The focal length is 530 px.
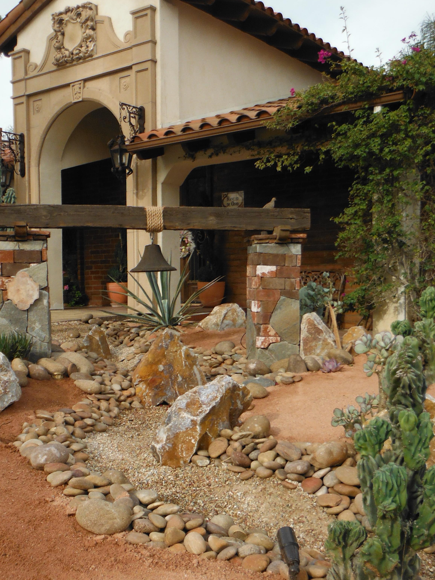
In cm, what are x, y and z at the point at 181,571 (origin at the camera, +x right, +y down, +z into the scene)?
(-16, 124, 225)

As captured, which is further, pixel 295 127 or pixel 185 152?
pixel 185 152

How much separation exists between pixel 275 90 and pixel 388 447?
28.0ft

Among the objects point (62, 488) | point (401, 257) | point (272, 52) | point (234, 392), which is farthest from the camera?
point (272, 52)

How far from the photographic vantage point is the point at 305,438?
12.2ft

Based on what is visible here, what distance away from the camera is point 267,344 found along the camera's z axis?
18.4ft

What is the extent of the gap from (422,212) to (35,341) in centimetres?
482

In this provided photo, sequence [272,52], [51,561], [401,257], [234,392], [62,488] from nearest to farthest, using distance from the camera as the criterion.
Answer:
[51,561], [62,488], [234,392], [401,257], [272,52]

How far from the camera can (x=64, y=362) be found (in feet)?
17.7

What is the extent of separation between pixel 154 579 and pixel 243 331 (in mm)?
5156

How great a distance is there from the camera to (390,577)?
1888 millimetres

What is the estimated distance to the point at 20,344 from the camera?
17.7 ft

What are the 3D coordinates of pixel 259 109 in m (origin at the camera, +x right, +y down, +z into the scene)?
(0.57, -2.46, 7.38)

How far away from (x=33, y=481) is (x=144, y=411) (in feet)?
5.56

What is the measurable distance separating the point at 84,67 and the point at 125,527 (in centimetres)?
853

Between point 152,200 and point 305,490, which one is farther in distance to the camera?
point 152,200

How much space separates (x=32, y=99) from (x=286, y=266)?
6.85 meters

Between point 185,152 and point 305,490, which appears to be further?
point 185,152

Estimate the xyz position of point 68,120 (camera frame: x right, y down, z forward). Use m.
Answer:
(-2.75, -3.10, 10.00)

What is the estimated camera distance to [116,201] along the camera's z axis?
11.6 m

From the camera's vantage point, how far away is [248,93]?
32.2 feet

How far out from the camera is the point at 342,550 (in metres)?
2.00

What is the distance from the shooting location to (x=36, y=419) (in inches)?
165
